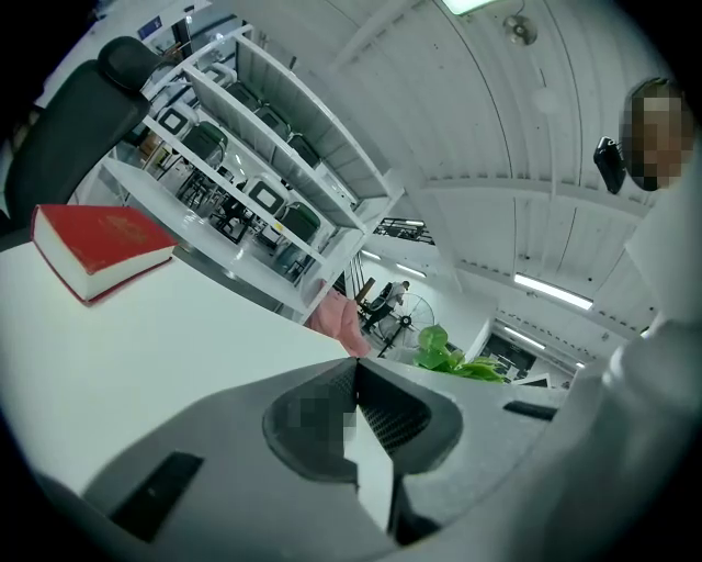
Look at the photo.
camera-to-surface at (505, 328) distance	3.75 m
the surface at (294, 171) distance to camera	1.12 m
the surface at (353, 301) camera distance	2.08 m
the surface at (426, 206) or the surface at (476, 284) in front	The surface at (426, 206)
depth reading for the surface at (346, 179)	1.61 m
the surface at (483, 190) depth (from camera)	1.42 m
